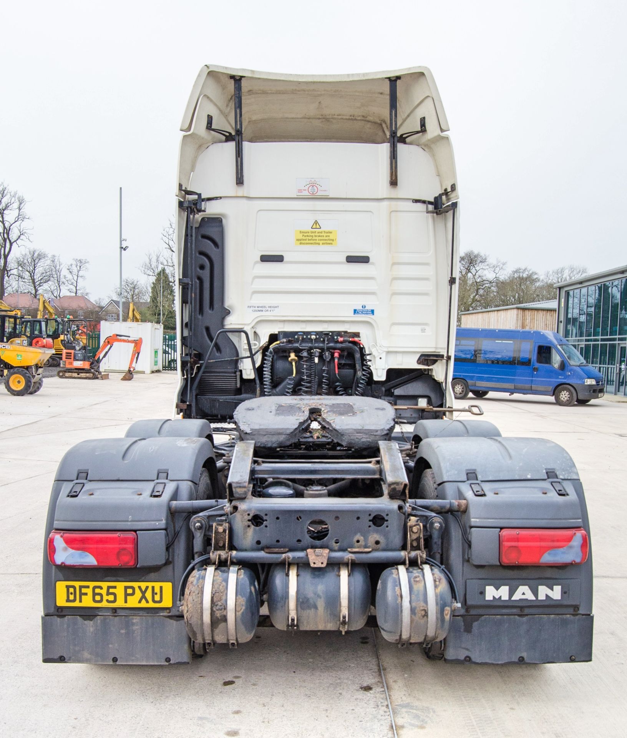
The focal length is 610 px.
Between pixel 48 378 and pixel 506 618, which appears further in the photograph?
pixel 48 378

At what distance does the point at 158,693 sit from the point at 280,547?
3.03 ft

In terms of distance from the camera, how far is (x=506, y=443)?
120 inches

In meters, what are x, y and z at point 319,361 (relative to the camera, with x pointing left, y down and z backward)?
(-0.04, -0.06, -4.86)

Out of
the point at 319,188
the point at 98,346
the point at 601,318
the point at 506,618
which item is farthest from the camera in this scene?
the point at 98,346

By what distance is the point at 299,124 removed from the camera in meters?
5.33

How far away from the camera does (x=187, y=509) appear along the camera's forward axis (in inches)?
106

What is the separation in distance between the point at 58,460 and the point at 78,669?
229 inches

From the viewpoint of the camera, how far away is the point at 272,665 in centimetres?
305

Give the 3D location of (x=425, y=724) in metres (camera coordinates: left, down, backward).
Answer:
(-0.47, 1.48, -2.56)

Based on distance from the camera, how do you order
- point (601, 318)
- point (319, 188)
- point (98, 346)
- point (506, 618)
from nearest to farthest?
point (506, 618) < point (319, 188) < point (601, 318) < point (98, 346)

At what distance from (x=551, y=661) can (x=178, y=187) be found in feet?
12.8

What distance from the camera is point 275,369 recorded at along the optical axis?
497cm

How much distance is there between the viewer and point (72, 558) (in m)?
2.60

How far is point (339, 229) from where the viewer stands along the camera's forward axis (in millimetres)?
4980

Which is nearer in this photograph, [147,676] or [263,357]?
[147,676]

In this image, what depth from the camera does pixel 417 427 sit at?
3.91 meters

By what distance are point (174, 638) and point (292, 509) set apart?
761 mm

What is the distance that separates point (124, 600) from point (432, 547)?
1373mm

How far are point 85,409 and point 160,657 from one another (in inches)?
524

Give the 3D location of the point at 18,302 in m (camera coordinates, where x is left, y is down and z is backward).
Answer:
(35.68, -8.01, -74.25)

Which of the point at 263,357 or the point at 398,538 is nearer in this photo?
the point at 398,538

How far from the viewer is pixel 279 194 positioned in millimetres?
4953
